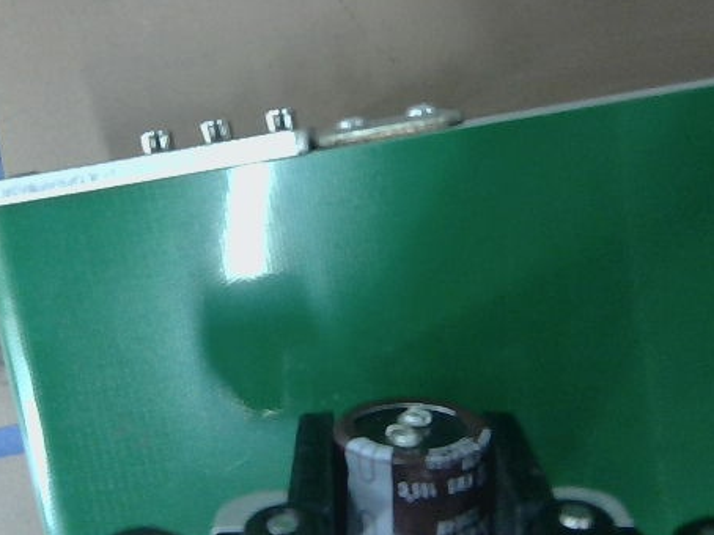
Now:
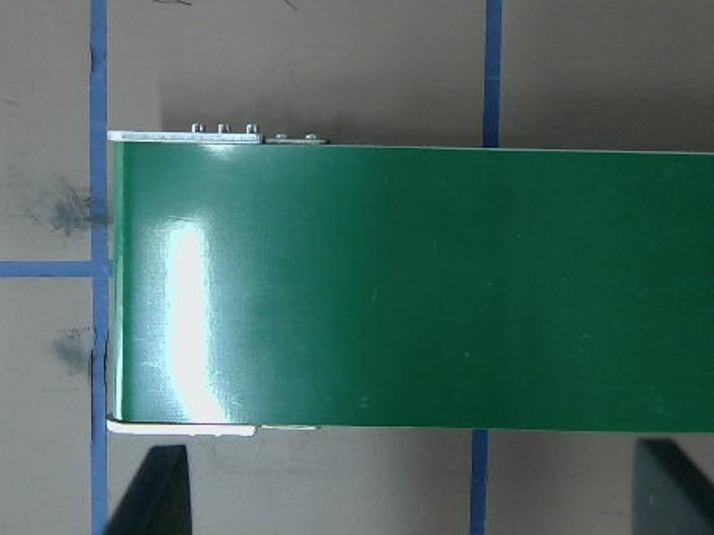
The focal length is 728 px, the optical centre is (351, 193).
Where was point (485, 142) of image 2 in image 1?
out of view
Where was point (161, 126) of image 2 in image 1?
[104, 149]
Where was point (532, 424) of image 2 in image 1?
out of view
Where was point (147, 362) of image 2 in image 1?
out of view
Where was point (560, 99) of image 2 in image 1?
out of view
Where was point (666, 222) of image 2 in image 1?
out of view
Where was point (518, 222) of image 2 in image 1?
out of view
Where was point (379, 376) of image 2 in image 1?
out of view
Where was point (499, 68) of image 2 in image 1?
out of view
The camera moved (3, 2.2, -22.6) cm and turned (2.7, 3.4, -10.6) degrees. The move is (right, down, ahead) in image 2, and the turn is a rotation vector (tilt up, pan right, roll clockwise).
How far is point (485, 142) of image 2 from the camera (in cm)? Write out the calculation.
In image 1: out of view, so can't triangulate
Depth by eye: about 45.1 cm
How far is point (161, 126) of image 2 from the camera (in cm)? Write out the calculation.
In image 1: (104, 149)
Lens distortion: small
Corrected for the turn = (104, 149) rotated by (-2.7, -3.4, 10.6) degrees = (65, 133)
Shift in x = 65 - 161 = -96 px
Pixels from centre = 65 - 351 = -286 px
Depth = (focal length * move right - pixels from centre * move ahead) / shift = (728 * 3 - (-286) * (-22.6)) / (-96) = (2184 - 6463.6) / (-96) = -4279.6 / (-96) = 44.6 cm
